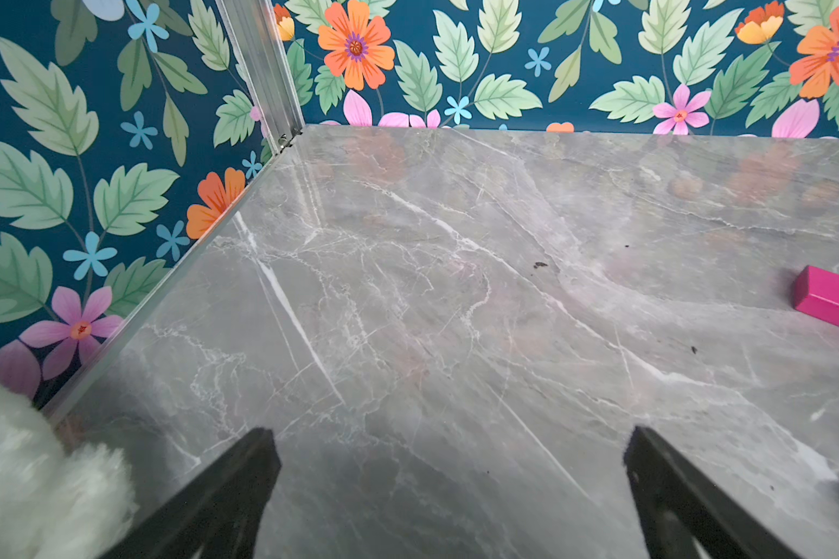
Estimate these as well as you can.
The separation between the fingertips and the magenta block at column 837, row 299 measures 260 mm.
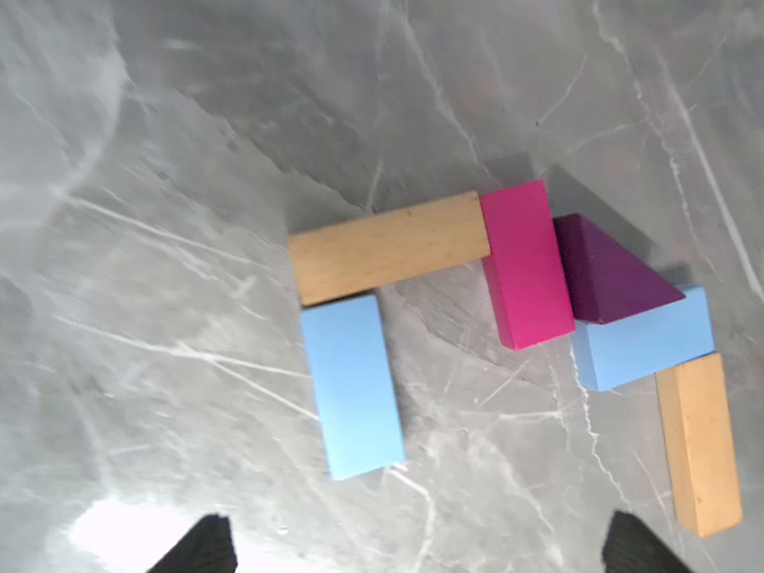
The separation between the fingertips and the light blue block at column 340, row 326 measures 90 mm.
